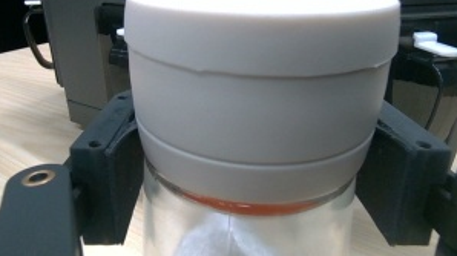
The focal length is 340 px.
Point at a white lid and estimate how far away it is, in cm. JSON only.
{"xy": [275, 14], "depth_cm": 4.6}
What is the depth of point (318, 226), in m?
0.066
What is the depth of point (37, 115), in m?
0.314
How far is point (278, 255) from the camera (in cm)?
6.4
